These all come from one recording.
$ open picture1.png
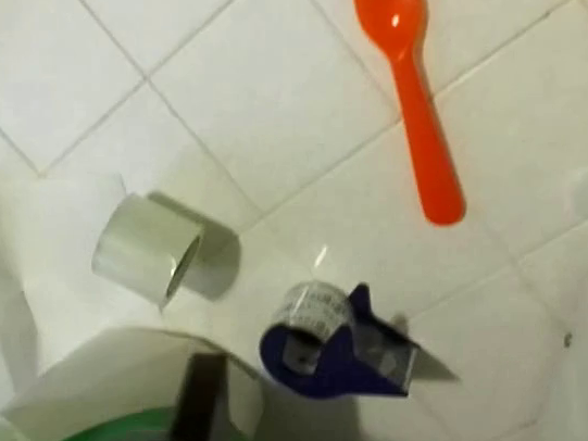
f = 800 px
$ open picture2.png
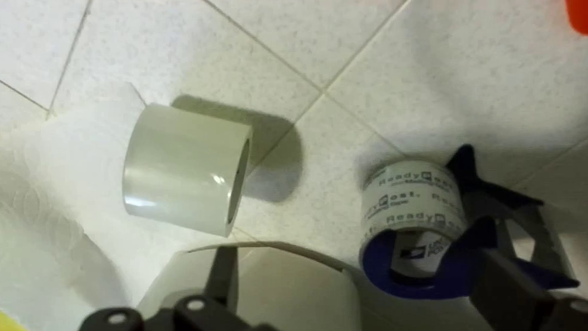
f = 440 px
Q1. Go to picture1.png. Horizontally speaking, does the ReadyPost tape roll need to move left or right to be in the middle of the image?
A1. Right

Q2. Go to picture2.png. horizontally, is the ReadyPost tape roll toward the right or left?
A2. Right

